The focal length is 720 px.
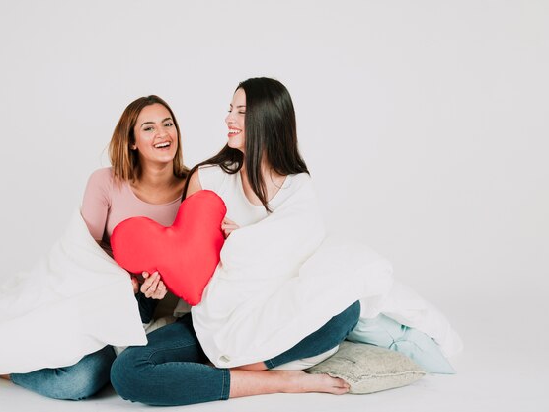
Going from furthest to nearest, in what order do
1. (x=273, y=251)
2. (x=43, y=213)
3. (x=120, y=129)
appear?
(x=43, y=213)
(x=120, y=129)
(x=273, y=251)

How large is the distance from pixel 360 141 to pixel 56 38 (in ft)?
6.73

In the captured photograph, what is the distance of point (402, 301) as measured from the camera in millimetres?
2926

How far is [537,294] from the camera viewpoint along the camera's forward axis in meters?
4.14

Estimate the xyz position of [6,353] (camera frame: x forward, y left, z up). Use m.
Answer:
(2.53, 0.95, -0.52)

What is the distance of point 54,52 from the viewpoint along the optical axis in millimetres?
4498

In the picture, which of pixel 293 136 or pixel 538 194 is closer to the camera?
pixel 293 136

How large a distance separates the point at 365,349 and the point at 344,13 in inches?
107

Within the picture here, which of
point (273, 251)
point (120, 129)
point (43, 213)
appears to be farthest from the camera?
point (43, 213)

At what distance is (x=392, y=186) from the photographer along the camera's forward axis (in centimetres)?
472

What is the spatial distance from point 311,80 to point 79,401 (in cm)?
280

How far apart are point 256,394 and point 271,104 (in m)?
1.11

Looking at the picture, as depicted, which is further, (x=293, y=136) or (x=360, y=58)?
(x=360, y=58)

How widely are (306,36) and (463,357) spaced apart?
249 cm

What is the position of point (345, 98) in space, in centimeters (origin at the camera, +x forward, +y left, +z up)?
(474, -46, 70)

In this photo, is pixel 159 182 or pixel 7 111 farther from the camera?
pixel 7 111

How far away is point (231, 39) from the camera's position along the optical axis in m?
4.66

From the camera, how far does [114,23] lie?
4.54 metres

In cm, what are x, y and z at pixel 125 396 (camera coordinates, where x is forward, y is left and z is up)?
(249, 51, -66)

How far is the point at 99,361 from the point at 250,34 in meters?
2.67

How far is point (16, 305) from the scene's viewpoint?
264 cm

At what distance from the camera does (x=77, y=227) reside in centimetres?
279

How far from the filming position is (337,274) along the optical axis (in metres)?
2.56
